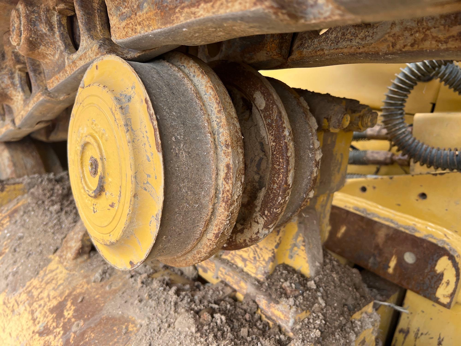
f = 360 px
At its longest, the nut on bolt at pixel (15, 27) measures roughly 4.3 cm.
The depth of the nut on bolt at pixel (15, 27) is 41.0 cm.
